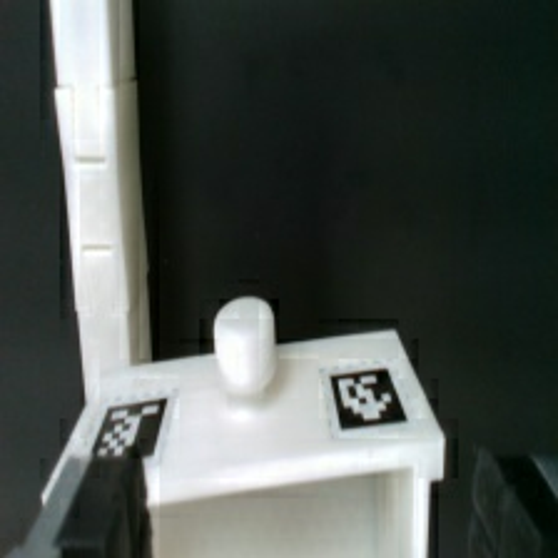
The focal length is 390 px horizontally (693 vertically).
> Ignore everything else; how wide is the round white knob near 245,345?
1.8 cm wide.
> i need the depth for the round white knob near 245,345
It's 11.3 cm away.
